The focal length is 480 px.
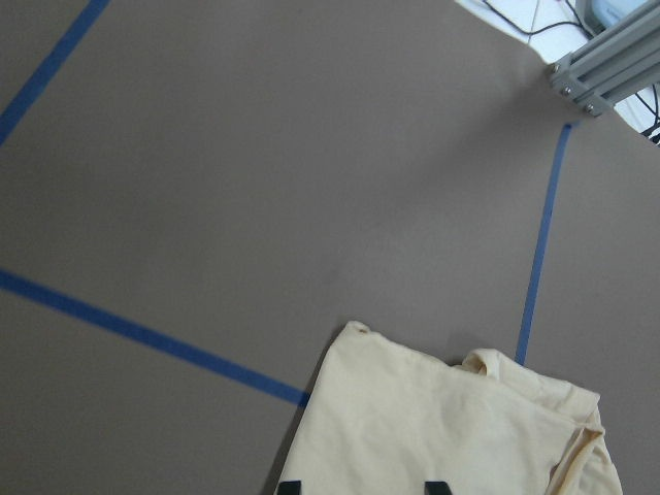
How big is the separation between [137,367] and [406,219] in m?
0.219

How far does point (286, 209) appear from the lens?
0.339 m

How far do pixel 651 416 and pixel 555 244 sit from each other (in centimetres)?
17.7

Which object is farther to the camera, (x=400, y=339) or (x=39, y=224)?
(x=400, y=339)

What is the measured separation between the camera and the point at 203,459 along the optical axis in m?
0.280

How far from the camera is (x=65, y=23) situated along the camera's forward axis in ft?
1.018

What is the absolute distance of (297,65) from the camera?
1.222ft

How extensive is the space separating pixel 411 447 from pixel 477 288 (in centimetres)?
13.6

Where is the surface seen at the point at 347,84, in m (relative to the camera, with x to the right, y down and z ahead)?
(0.013, -0.134, 0.386)

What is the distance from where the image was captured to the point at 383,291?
354 mm

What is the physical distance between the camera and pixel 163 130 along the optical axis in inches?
12.53

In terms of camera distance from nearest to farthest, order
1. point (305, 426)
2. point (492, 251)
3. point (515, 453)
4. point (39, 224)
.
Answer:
point (39, 224)
point (305, 426)
point (515, 453)
point (492, 251)

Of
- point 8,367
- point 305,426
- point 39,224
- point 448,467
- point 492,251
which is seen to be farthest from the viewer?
point 492,251

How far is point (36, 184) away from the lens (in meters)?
0.281

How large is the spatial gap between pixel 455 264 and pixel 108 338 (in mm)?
256

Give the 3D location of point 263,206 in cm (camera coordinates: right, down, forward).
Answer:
(-4.7, -3.0, 33.3)

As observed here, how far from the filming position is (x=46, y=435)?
25.4 cm

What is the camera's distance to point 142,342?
0.283 metres

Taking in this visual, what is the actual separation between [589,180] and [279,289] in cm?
34.1

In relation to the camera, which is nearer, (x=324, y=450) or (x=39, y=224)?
(x=39, y=224)

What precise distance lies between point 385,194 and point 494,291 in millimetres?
122

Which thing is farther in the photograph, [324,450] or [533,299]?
[533,299]

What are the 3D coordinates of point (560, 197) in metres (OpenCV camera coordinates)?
(0.217, -0.050, 0.453)
